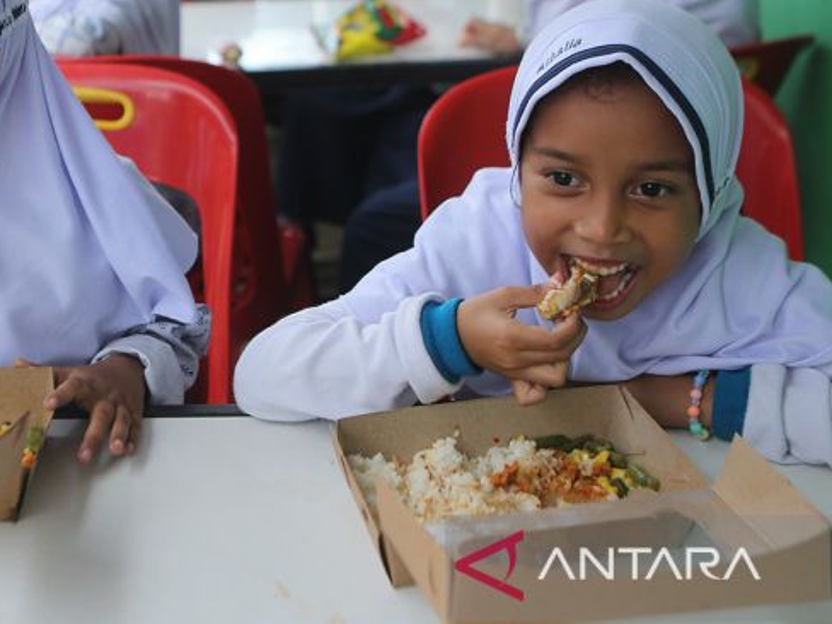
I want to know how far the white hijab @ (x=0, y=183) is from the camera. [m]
1.45
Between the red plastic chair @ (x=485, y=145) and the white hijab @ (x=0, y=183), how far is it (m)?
0.54
